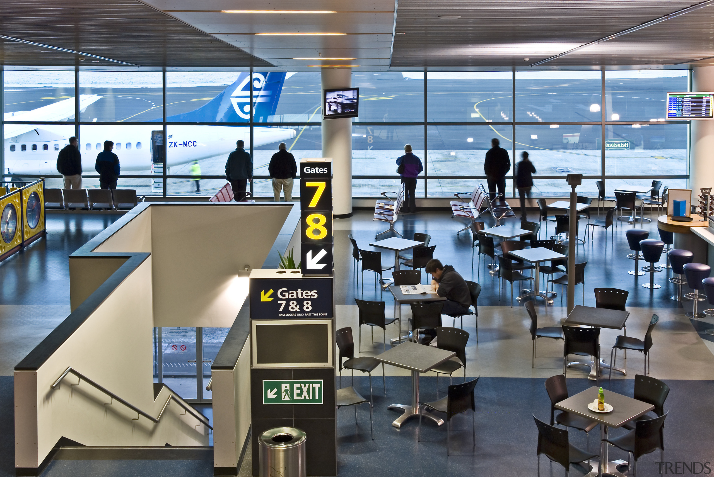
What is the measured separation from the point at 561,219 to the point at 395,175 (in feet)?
18.6

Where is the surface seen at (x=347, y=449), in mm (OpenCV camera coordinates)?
(-90, 1918, 6305)

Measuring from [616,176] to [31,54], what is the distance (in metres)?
13.6

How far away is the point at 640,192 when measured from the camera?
50.1ft

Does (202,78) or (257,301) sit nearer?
(257,301)

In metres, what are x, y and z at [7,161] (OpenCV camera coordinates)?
(-9.02, -2.00, 17.95)

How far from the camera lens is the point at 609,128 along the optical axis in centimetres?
1766

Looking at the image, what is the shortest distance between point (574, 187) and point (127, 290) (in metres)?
5.61

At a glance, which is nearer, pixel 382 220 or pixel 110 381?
pixel 110 381

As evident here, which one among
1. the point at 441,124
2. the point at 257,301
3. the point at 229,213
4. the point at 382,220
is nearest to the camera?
the point at 257,301

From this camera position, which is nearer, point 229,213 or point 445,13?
point 445,13

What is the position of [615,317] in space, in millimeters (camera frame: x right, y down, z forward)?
(2878, 878, 7754)

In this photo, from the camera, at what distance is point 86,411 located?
6.40 meters

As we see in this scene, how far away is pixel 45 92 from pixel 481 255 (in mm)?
12200

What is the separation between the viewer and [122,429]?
292 inches

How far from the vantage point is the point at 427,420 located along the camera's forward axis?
6863 mm

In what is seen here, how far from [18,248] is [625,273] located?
1080cm

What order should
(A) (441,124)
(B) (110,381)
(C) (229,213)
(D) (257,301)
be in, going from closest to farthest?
(D) (257,301), (B) (110,381), (C) (229,213), (A) (441,124)

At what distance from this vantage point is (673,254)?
33.8ft

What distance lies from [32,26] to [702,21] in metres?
8.56

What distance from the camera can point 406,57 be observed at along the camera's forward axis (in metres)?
13.2

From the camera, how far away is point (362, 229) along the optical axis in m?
14.7

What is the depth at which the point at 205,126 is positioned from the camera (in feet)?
58.3
